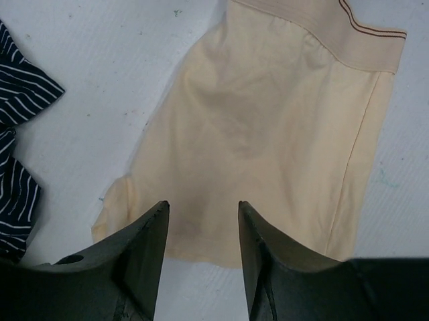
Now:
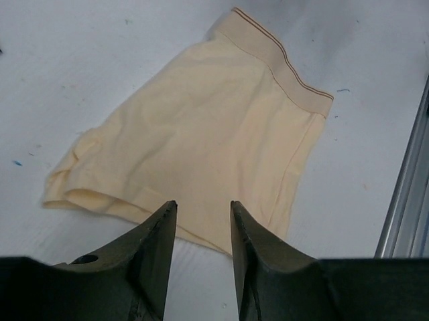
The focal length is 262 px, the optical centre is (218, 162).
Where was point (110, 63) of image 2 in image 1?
[166, 74]
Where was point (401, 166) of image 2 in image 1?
out of view
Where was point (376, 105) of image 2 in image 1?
out of view
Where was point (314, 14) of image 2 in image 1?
out of view
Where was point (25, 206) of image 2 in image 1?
hidden
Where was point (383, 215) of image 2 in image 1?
out of view
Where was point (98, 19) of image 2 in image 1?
[144, 22]
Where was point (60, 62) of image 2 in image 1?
[117, 87]
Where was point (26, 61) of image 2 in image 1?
[86, 95]
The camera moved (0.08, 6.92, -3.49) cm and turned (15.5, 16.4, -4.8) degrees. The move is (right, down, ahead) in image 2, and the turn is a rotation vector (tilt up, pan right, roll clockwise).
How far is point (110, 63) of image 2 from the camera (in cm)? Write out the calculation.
Same point in image 1: (166, 74)
Lens distortion: small
Corrected for the turn = (166, 74) rotated by (-15.5, -16.4, 4.8) degrees = (91, 136)
Disparity in y = 136 − 63 = 73 px
Pixels from centre = 136 − 162 = -26 px
Depth = (focal length × move down − pixels from centre × move ahead) ÷ disparity = (262 × 6.92 − (-26) × (-3.49)) ÷ 73 = (1813.04 − 90.74) ÷ 73 = 1722.3 ÷ 73 = 23.6 cm
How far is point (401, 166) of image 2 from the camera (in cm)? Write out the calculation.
Same point in image 1: out of view, so can't triangulate
Depth by eye ≈ 36.6 cm
